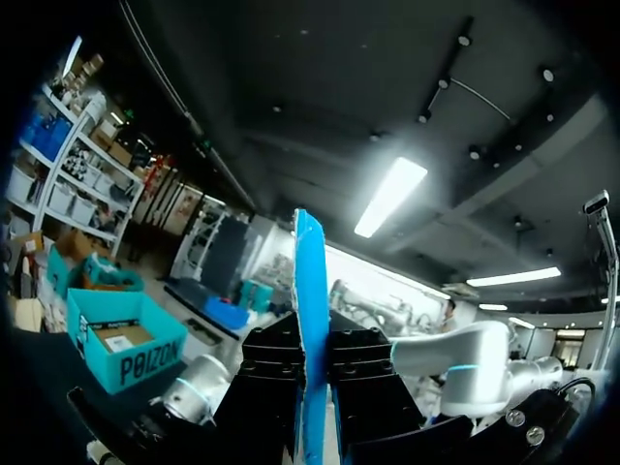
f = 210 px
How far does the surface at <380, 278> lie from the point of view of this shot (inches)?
That's 174.4 inches.
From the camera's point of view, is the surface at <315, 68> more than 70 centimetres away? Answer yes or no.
Yes
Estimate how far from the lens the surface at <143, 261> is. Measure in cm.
It's roughly 286.1 centimetres from the lens.
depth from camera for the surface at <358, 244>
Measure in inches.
Its depth is about 179.0 inches.
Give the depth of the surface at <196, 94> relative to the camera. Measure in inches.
The camera is 68.5 inches from the surface at <196, 94>.
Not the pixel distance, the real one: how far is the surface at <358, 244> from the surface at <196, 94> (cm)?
Around 419.5 centimetres, point to point.
